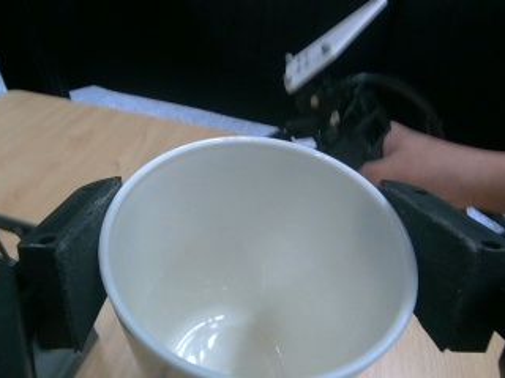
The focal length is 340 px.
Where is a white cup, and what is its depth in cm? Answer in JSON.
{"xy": [258, 252], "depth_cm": 13.4}
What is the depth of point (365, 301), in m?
0.09
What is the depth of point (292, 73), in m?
0.26
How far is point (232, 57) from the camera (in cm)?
107.2
